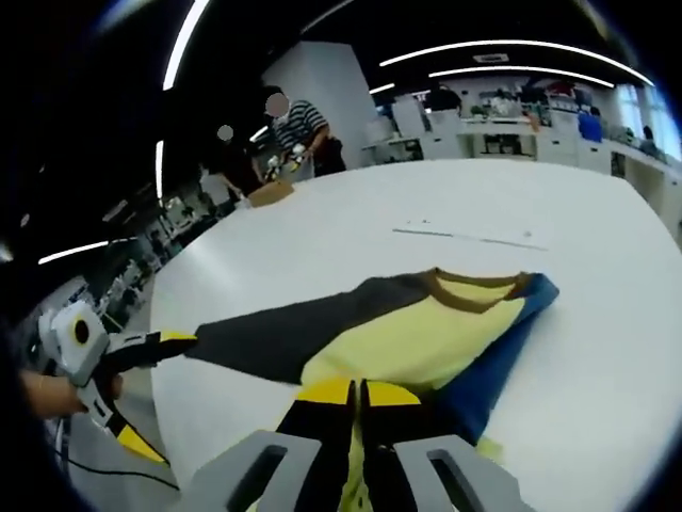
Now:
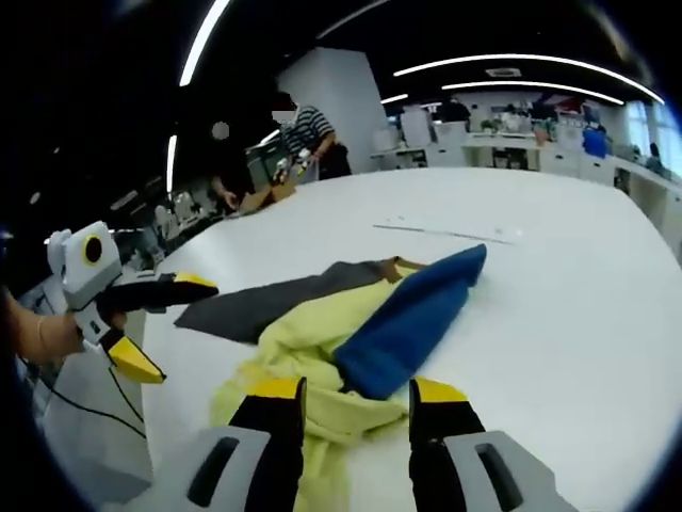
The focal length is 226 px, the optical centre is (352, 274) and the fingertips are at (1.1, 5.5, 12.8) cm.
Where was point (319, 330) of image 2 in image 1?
[373, 362]
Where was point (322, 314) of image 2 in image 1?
[372, 343]
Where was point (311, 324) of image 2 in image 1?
[362, 356]
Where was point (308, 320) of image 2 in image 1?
[357, 352]
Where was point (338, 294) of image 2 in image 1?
[383, 318]
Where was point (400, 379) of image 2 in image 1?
[483, 417]
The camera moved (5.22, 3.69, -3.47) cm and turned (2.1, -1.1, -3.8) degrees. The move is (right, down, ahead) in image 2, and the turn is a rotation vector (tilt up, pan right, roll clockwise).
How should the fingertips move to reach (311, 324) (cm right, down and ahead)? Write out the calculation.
In image 1: (362, 356)
Lens distortion: small
With the camera's turn undone = (362, 356) rotated by (-2.1, 1.1, 3.8) degrees = (361, 366)
Shift in x = 361 − 311 = 50 px
Pixels from centre = 361 − 352 = 9 px
Depth = (focal length × move right − pixels from centre × move ahead) / shift = (226 × 5.22 − 9 × (-3.47)) / 50 = (1179.72 − (-31.23)) / 50 = 1210.95 / 50 = 24.2 cm
Right of the camera ≈ -4.5 cm
Down from the camera ≈ 5.5 cm
From the fingertips = (right, down, depth) − fingertips = (-4.5, 5.5, 24.2) − (1.1, 5.5, 12.8) = (-5.6, 0.0, 11.4) cm
Between the fingers? no
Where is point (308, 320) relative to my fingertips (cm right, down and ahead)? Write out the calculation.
In image 1: (357, 352)
Lens distortion: small
With the camera's turn undone = (357, 352) rotated by (-2.1, 1.1, 3.8) degrees = (356, 362)
Shift in x = 356 − 308 = 48 px
Pixels from centre = 356 − 352 = 4 px
Depth = (focal length × move right − pixels from centre × move ahead) / shift = (226 × 5.22 − 4 × (-3.47)) / 48 = (1179.72 − (-13.88)) / 48 = 1193.6 / 48 = 24.9 cm
Right of the camera ≈ -5.0 cm
Down from the camera ≈ 5.2 cm
From the fingertips = (right, down, depth) − fingertips = (-5.0, 5.2, 24.9) − (1.1, 5.5, 12.8) = (-6.1, -0.3, 12.1) cm
Between the fingers? no
